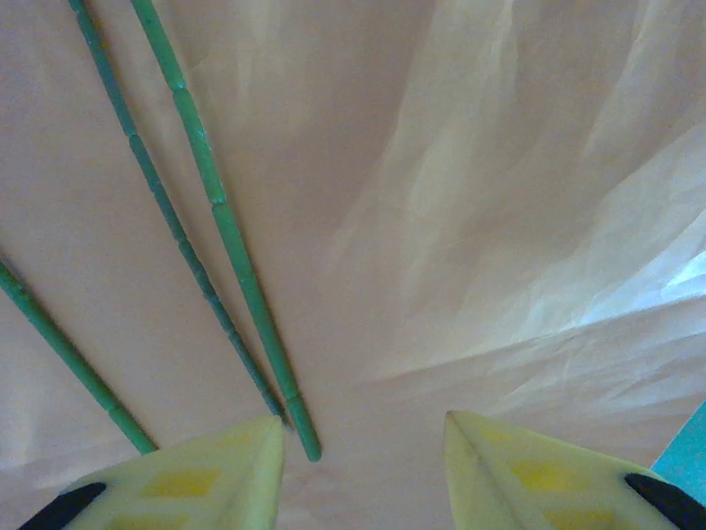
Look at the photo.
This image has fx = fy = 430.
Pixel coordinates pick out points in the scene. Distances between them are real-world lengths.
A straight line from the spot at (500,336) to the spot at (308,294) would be 66mm long.
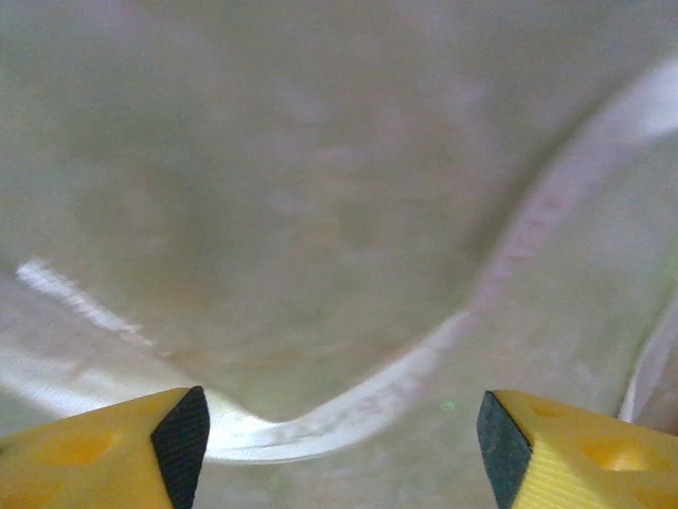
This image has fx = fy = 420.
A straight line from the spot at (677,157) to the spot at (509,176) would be 63mm long.
